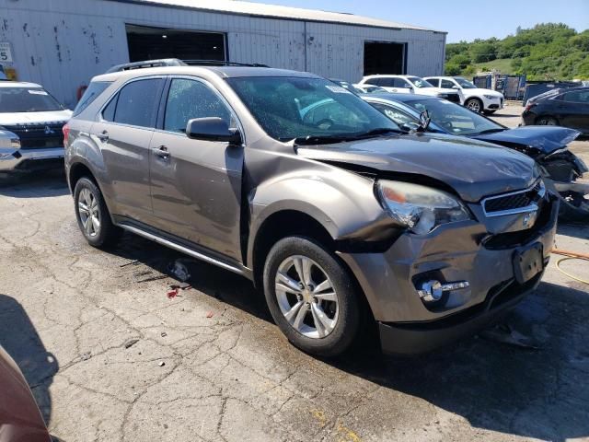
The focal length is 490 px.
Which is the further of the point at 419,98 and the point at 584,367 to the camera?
the point at 419,98

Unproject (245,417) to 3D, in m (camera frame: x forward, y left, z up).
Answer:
(2.62, 0.26, -1.06)

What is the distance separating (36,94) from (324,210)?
9.63 meters

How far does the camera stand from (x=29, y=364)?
3146 mm

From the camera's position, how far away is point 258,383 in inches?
114

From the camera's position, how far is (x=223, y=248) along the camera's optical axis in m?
3.60

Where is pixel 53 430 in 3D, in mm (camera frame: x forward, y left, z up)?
(2551, 1261, -1097)

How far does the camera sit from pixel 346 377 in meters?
2.96

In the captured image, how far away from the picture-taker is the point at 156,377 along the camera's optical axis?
2.99 m

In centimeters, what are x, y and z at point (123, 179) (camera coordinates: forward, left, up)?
(445, 156, 38)

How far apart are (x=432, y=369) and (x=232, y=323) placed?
147cm

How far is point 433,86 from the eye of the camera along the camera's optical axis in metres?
23.1

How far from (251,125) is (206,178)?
0.52m

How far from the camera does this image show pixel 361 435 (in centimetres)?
247

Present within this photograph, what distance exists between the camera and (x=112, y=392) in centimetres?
285

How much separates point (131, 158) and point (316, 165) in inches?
81.5

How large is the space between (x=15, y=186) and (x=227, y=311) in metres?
7.01

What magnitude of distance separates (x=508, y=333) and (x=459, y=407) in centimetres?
96

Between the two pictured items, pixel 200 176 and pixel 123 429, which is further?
pixel 200 176

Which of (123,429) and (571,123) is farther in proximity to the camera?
(571,123)

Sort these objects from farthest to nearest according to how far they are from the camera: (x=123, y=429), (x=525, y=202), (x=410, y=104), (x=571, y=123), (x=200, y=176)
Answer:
(x=571, y=123) → (x=410, y=104) → (x=200, y=176) → (x=525, y=202) → (x=123, y=429)

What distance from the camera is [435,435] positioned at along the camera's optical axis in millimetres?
2471

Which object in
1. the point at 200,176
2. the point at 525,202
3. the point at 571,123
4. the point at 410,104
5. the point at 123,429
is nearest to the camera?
the point at 123,429
